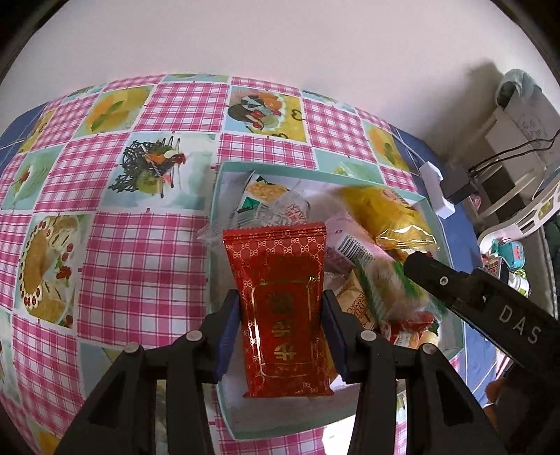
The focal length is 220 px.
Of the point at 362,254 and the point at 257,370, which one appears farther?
the point at 362,254

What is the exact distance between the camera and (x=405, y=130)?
43.2 centimetres

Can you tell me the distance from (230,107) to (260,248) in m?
0.258

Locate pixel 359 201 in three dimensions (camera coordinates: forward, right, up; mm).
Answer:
(228, 90, 44)

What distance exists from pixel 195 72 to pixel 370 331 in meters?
0.436

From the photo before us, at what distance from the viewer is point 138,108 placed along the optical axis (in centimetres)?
22.2

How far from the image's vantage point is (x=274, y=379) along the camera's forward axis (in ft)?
0.341

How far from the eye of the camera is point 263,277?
0.345 feet

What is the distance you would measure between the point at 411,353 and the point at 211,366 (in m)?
0.077

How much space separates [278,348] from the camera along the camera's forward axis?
4.18 inches

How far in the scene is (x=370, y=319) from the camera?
146 mm

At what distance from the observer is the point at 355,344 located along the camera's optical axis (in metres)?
0.072

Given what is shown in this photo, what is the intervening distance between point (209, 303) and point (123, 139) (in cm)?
23.2

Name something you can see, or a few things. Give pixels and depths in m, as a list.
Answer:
- teal-rimmed tray (214, 260): 0.172 m
- pink barcoded packet (354, 250): 0.176 m
- checked worktop (140, 266): 0.155 m
- yellow packet (389, 214): 0.180 m

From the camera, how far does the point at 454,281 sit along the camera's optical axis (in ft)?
0.270

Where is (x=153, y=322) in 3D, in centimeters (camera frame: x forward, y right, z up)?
(14.1, -9.9, -6.5)

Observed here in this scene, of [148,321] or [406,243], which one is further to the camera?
[406,243]

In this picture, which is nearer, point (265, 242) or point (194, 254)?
point (265, 242)
